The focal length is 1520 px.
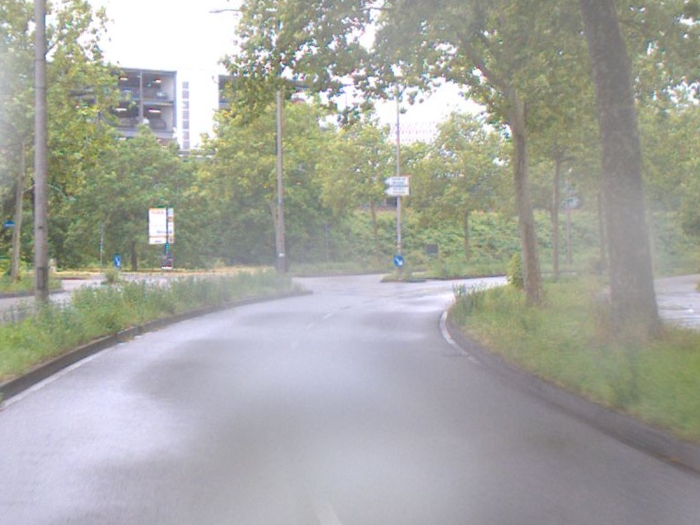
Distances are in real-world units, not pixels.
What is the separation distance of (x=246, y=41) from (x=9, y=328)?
15.6 meters

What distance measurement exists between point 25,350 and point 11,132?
130 ft

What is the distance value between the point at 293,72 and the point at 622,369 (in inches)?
850

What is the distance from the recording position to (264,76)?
3775 centimetres

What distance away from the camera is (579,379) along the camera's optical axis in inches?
689

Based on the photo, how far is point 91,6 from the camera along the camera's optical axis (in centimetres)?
5467

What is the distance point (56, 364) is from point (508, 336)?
7.83 meters

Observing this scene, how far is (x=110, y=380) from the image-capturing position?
60.3 feet

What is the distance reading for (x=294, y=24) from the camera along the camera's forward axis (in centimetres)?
3544

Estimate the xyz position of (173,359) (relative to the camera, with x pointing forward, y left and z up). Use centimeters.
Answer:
(2200, 255, -135)

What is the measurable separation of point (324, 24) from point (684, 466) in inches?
978

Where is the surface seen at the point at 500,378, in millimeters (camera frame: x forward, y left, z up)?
(20091, -1930, -1427)

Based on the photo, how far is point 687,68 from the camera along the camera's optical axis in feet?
112

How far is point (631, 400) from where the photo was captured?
15.1 m

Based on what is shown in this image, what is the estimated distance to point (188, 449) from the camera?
11.9m

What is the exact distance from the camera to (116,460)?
1116cm

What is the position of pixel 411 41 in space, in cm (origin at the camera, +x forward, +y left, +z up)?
(4057, -158, 555)
